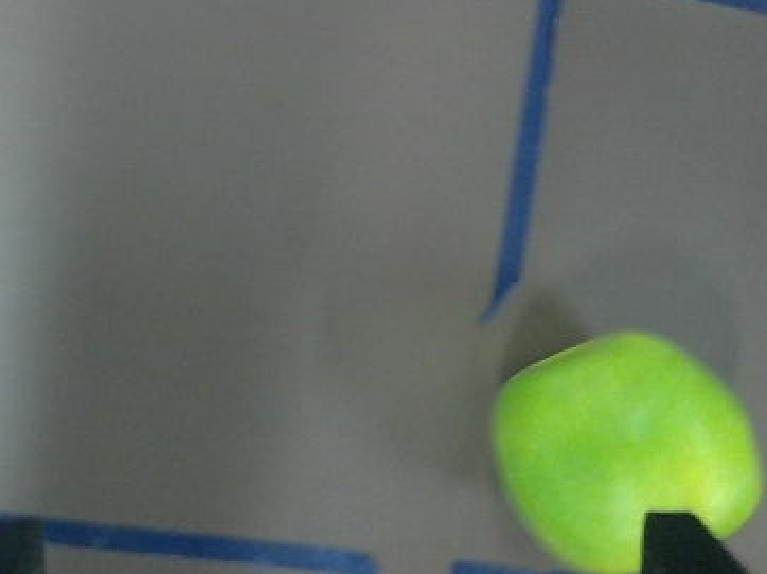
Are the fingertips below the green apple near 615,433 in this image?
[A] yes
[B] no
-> [A] yes
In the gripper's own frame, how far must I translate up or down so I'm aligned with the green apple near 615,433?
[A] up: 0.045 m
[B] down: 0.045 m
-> [B] down: 0.045 m
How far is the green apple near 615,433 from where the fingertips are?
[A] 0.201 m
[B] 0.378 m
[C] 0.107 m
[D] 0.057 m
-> [A] 0.201 m
